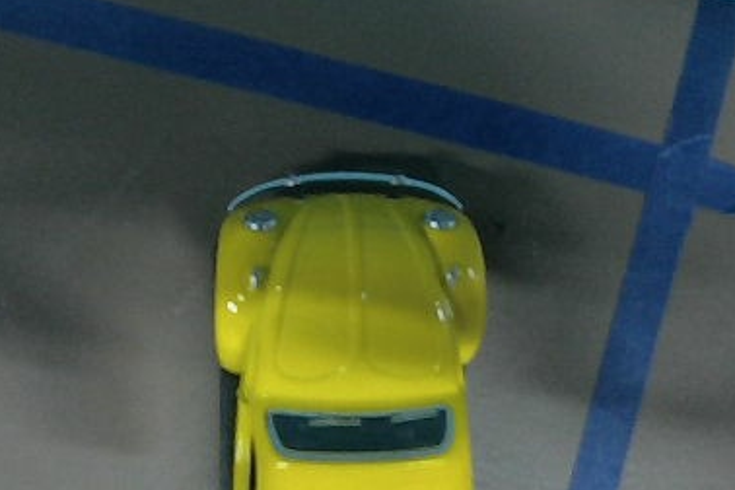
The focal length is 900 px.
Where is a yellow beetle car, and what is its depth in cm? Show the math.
Location: (350, 481)
Edges: (232, 431), (469, 431)
Apparent size = 469 - 232 = 237 px
True size ≈ 4.1 cm
Depth = focal length * true size / apparent size = 900 * 4.1 / 237 = 15.6 cm
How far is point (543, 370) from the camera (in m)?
0.181
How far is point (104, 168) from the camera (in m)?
0.171
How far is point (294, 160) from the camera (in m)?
0.174
